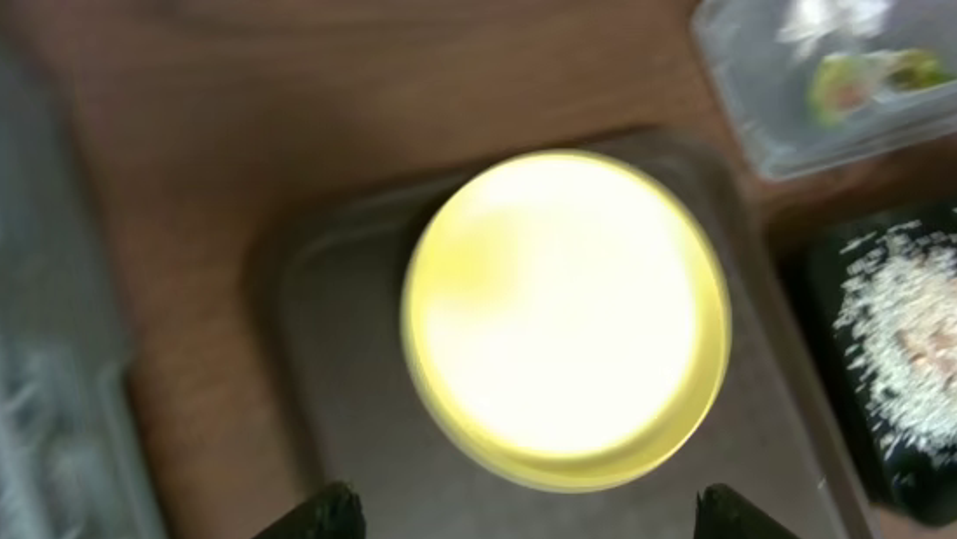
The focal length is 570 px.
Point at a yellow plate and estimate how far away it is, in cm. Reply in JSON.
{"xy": [565, 311], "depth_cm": 33.4}
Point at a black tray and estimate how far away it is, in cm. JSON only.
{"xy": [933, 491], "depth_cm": 35.7}
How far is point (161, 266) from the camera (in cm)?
28.7
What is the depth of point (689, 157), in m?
0.370
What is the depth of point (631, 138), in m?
0.362
